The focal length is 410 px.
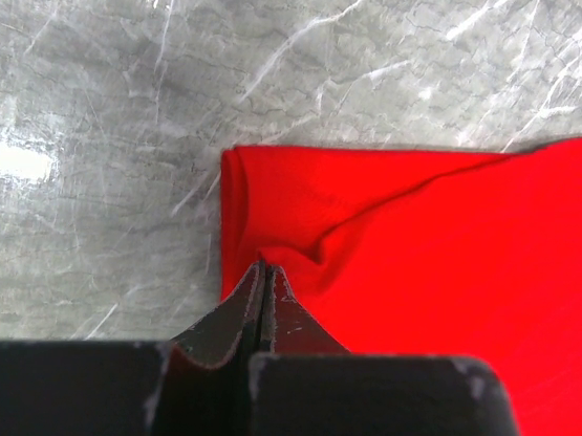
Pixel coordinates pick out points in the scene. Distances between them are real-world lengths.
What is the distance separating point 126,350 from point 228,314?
2.47 inches

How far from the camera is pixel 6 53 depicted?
0.433 feet

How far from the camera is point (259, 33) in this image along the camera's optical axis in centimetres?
16.0

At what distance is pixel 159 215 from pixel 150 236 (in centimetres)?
1.0

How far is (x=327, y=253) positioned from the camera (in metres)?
0.207

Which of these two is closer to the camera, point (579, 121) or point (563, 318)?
point (579, 121)

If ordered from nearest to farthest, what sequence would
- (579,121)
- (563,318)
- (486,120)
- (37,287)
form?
(37,287), (486,120), (579,121), (563,318)

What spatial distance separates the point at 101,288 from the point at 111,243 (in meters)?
0.022

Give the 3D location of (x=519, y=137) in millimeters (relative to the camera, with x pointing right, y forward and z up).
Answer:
(130, 235, 46)

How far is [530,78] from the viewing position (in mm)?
221

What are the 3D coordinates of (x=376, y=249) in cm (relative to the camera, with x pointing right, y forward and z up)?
(4.5, 21.7, -1.7)

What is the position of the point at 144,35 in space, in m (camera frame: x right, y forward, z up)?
(-0.052, 0.145, 0.065)

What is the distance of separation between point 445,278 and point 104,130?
0.202 meters

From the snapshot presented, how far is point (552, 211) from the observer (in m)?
0.259

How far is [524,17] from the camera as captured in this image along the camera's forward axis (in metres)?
0.204

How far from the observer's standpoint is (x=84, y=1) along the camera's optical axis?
0.135 metres

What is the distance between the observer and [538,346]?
1.070ft

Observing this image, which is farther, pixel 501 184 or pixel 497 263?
pixel 497 263

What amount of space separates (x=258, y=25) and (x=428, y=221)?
0.133 metres

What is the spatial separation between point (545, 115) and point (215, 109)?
0.191m

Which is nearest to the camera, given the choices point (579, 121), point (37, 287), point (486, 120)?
point (37, 287)

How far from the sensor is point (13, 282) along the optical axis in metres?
0.160

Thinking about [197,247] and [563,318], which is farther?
[563,318]
